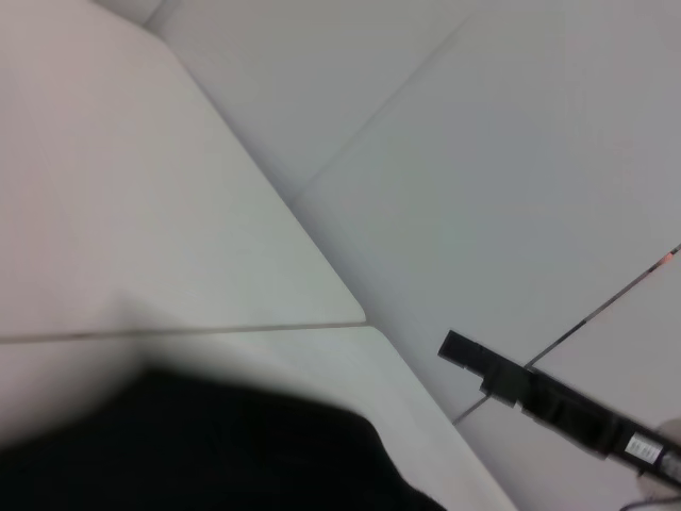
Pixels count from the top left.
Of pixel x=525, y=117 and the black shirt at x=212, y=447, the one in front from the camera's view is the black shirt at x=212, y=447.
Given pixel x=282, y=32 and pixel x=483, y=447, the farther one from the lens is pixel x=282, y=32.
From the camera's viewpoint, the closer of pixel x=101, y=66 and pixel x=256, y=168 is pixel x=101, y=66.
